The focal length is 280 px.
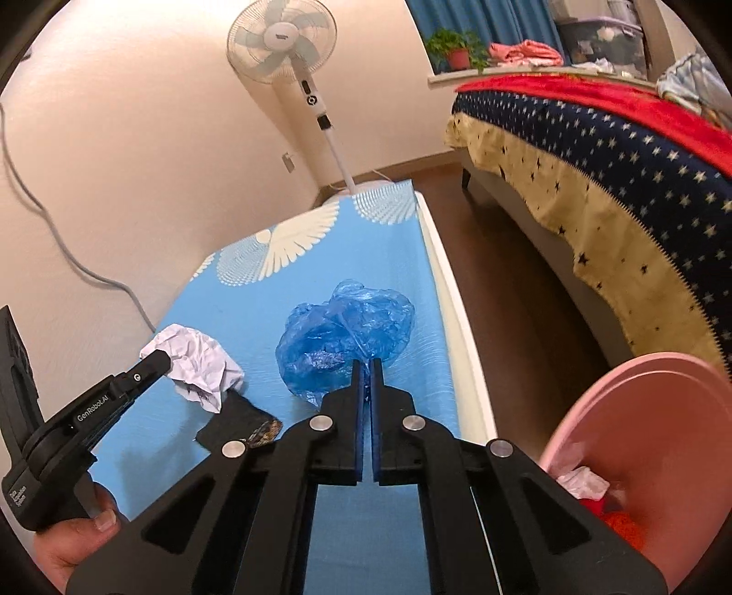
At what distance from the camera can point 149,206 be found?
0.41 m

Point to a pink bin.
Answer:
(641, 434)

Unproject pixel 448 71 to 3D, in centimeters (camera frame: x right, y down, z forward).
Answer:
(46.0, -128.1, 113.0)

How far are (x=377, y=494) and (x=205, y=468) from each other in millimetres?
125

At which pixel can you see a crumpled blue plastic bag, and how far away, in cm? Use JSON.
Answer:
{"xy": [347, 330], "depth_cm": 13.0}

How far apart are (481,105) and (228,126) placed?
0.76 metres

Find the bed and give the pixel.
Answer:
(617, 182)

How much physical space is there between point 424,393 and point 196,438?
22.1cm

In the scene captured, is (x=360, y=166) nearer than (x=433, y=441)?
No

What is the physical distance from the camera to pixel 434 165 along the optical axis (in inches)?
54.35

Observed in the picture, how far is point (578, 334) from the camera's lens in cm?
50.6

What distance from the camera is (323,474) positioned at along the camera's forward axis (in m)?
0.07

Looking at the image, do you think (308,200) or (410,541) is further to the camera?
(308,200)

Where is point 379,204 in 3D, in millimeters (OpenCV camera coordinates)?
(21, -147, 411)

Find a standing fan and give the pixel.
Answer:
(284, 39)

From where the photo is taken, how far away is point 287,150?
1.15 m

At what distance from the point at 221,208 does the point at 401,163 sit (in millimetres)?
1037

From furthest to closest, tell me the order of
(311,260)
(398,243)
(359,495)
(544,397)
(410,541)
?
(544,397), (311,260), (398,243), (359,495), (410,541)

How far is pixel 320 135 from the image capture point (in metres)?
1.25

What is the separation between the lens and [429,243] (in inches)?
11.95

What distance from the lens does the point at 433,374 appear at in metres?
0.18
